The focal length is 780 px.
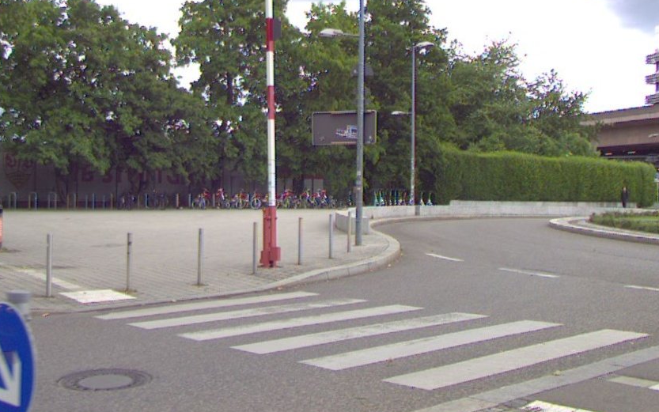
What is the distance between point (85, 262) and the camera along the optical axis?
45.7ft

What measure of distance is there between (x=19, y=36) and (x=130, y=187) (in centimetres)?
1046

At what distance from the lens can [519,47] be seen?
243 feet

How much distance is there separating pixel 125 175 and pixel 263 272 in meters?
34.1

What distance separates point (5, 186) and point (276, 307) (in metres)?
35.1

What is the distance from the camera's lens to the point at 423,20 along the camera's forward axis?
57.5 metres

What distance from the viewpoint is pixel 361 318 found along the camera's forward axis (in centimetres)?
916

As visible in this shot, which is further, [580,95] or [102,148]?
[580,95]

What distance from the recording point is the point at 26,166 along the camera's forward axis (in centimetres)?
4137

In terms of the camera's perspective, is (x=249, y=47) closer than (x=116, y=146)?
No

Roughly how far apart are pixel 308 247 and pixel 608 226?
11166mm

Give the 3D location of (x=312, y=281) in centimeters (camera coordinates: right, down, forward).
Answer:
(-31, 120, 1297)

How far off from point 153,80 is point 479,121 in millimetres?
37319

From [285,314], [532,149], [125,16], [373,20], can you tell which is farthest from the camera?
[532,149]

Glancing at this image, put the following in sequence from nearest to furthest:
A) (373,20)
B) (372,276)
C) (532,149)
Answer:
(372,276) → (373,20) → (532,149)

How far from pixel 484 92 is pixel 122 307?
211ft

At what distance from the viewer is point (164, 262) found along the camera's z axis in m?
14.4

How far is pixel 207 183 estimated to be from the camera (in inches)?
1850

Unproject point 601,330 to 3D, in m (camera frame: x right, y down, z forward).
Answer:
(2.74, 1.22, 8.55)

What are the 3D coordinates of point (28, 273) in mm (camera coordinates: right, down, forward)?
(-4880, 1066, 12161)

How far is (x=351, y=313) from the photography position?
9600mm

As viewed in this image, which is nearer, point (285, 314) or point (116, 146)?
point (285, 314)

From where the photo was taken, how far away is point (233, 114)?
4471 cm
